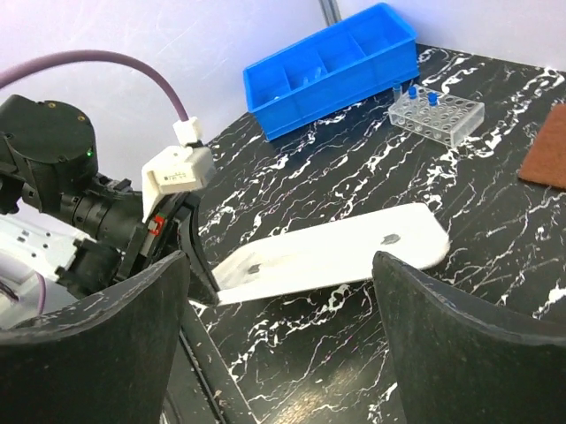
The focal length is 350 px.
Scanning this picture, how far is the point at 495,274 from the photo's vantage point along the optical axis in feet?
1.366

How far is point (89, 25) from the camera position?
0.642 meters

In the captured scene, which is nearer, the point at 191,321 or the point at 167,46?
the point at 191,321

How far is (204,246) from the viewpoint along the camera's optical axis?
637mm

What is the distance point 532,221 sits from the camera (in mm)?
437

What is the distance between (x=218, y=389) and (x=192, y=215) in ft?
0.934

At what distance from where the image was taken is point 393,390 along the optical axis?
1.269 feet

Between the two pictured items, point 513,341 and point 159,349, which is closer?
point 513,341

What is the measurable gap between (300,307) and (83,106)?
600 millimetres

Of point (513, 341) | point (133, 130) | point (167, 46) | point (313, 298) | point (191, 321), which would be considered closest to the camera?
point (513, 341)

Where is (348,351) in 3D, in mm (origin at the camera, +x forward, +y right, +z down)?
(432, 77, 169)

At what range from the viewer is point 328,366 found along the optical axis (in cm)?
43.0

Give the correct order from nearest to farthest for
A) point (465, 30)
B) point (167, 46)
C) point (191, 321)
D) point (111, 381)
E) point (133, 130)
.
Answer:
point (111, 381) < point (191, 321) < point (465, 30) < point (167, 46) < point (133, 130)

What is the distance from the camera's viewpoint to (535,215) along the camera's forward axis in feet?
1.442

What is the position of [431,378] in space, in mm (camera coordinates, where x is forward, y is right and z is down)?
(90, 38, 43)

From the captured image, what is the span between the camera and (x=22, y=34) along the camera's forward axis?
60.0 centimetres

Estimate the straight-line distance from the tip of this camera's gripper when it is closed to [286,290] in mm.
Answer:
213

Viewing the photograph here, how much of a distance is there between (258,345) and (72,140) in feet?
1.144

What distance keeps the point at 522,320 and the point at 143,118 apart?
83.3cm

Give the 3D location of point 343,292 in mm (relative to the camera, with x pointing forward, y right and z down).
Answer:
(480, 79, 107)

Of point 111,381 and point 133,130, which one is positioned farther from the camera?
point 133,130

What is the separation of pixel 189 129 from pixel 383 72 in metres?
0.504

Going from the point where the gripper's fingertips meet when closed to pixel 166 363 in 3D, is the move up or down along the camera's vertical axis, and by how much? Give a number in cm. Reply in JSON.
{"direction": "down", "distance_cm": 3.1}

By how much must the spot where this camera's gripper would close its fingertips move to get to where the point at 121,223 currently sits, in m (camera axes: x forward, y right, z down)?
(0.163, -0.147, -0.013)

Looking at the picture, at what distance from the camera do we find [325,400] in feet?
1.338

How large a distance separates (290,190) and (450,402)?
1.859 feet

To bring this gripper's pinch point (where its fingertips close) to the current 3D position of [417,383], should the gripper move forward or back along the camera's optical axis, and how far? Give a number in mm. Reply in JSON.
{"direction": "back", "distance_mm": 50}
